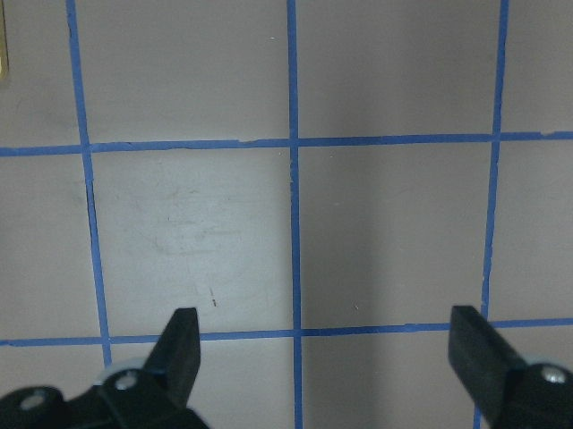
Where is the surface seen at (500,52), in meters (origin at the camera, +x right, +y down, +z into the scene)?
(0.234, -0.183, 0.475)

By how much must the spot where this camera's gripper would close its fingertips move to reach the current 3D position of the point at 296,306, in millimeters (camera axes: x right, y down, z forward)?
(-8, 78, 364)

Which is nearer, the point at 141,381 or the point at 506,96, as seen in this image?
the point at 141,381

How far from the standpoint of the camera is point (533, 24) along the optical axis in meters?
0.471

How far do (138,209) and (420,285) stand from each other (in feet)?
1.167

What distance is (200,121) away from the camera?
0.477m

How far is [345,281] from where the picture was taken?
1.703 ft

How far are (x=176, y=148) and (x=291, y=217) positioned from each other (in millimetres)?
155

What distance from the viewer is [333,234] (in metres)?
0.508

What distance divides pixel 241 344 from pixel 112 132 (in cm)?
29.8

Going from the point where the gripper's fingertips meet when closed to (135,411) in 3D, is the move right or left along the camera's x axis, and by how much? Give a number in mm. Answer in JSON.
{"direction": "left", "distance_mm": 44}

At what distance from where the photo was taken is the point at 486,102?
0.485 meters

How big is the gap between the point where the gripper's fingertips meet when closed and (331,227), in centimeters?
34.9

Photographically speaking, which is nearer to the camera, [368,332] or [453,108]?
[453,108]

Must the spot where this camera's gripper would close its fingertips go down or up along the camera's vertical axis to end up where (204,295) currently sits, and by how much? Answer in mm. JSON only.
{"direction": "down", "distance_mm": 63}

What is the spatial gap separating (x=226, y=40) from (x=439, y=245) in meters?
0.346

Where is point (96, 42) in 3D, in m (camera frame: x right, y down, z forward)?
(-0.216, -0.187, 0.457)

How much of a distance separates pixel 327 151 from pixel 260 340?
0.824ft

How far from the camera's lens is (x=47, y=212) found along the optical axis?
48.9 centimetres

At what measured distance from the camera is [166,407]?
8.5 centimetres

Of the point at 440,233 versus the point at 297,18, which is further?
the point at 440,233

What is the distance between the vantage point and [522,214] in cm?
51.2

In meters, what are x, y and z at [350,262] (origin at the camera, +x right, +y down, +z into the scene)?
(0.069, 0.061, 0.515)

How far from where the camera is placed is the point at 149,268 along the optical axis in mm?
507

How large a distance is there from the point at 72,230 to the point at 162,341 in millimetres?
438
